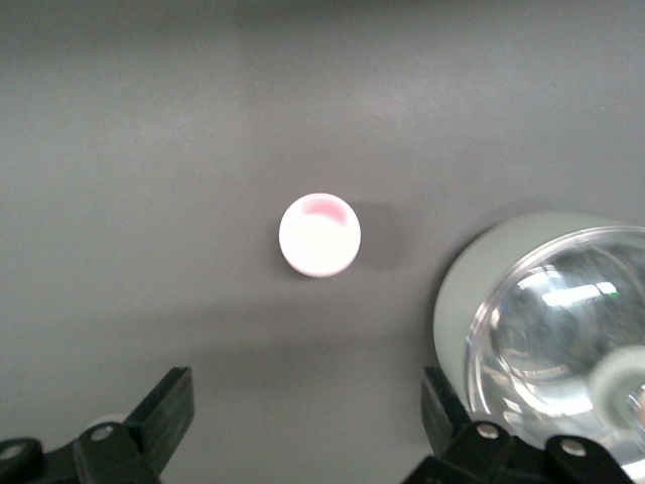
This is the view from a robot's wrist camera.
From where the camera sits, does the pink cup at (319, 234) lie nearer than the silver pot at (473, 292)? Return JSON.

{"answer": false}

Tell me if the surface at (520, 337) is beyond 30 cm from the camera. Return JSON.

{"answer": true}

Guess how far the surface at (297, 443) is from the lens. Use cm. Return JSON.

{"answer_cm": 49.5}

